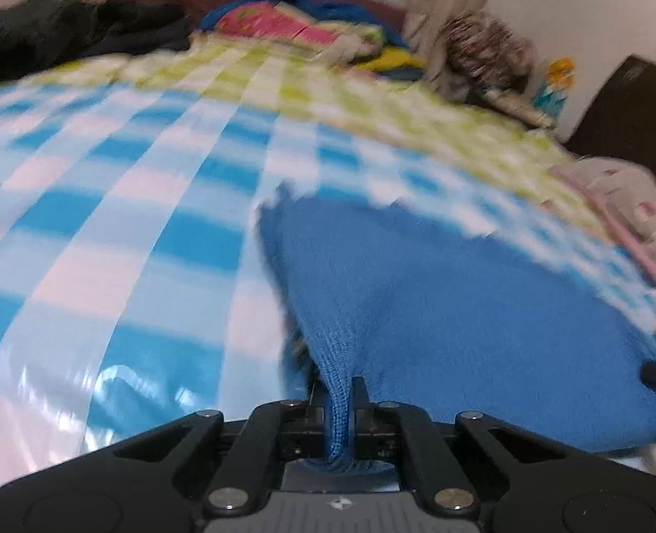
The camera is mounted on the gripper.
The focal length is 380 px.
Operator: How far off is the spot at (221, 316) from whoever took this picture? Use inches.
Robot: Approximately 7.7 in.
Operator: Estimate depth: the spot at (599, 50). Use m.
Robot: Approximately 1.264 m.
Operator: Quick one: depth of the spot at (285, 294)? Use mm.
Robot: Approximately 227 mm.
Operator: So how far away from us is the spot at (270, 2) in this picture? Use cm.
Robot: Approximately 150.5 cm.
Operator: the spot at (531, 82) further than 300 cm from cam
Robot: No.
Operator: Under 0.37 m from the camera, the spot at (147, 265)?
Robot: Yes.
